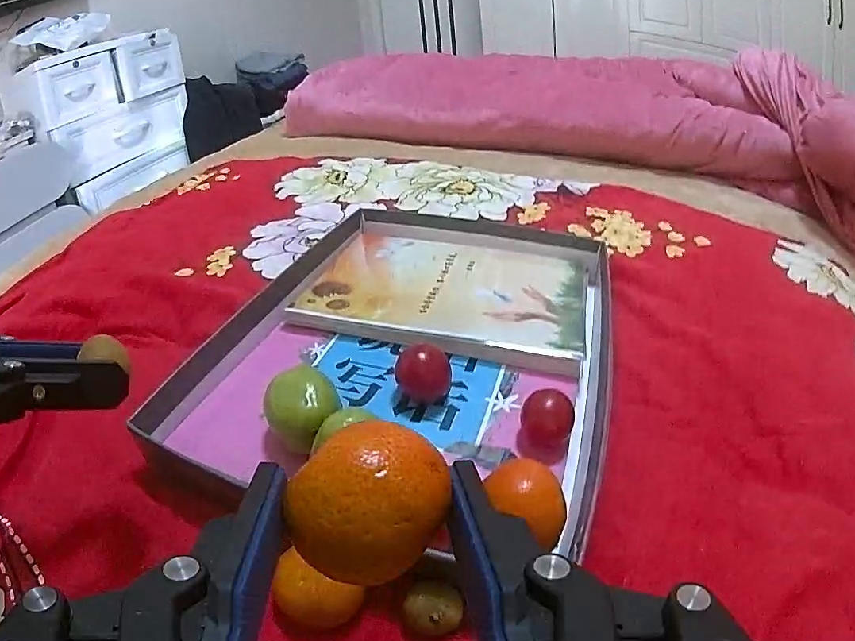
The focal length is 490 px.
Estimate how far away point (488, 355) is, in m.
0.293
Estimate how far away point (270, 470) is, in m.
0.112
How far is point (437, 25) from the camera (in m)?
2.776
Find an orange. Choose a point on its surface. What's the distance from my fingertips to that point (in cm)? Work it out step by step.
Where the fingertips would meet: at (373, 482), depth ~ 12.9 cm
Orange: at (367, 504), depth ~ 9.8 cm
Forward = object depth - fingertip depth = 9.8 - 12.9 = -3.1 cm
Right of the fingertips ~ -0.2 cm
Down from the fingertips ~ -0.4 cm
Distance = sqrt(forward**2 + right**2 + down**2) = sqrt((-3.1)**2 + (-0.2)**2 + (-0.4)**2) = 3.1 cm
